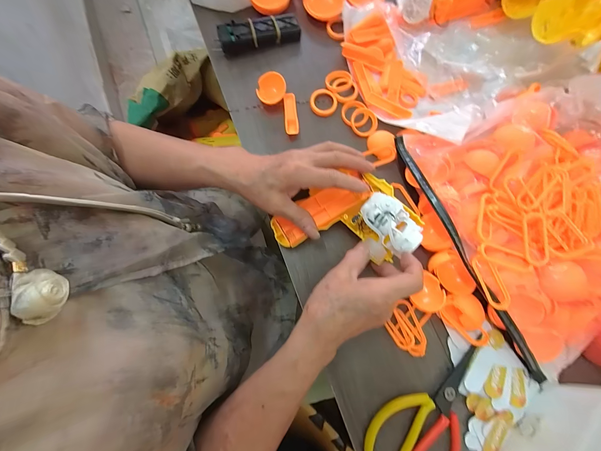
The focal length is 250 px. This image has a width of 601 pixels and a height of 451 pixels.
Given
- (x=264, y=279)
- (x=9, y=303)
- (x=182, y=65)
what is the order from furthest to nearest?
(x=182, y=65) → (x=264, y=279) → (x=9, y=303)

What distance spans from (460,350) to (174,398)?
28.5 cm

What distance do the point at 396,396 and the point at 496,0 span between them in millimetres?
555

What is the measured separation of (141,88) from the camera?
52.6 cm

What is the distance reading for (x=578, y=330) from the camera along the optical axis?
0.261 metres

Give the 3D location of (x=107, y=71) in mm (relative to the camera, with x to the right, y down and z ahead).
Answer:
(-862, -687, 1136)

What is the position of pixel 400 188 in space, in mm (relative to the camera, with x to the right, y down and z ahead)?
(125, -47, 320)

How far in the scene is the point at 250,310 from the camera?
0.343m

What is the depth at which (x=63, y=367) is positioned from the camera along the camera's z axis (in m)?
0.142

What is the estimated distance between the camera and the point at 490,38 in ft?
1.212

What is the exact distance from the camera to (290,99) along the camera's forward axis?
1.094 ft

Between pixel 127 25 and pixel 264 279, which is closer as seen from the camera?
pixel 264 279

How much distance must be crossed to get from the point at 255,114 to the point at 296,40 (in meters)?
0.127

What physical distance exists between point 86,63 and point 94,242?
4.641 feet

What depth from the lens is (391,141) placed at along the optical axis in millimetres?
312

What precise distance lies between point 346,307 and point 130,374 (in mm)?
162

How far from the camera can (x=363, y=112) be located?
0.332 meters

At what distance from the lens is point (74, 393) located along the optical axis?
0.140m

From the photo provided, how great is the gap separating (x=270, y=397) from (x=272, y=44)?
422 millimetres

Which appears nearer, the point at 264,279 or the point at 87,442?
the point at 87,442

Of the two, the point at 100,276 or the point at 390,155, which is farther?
the point at 390,155

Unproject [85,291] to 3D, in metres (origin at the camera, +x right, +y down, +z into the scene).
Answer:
(-0.142, 0.044, 0.167)

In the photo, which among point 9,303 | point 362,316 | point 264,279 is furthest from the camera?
point 264,279
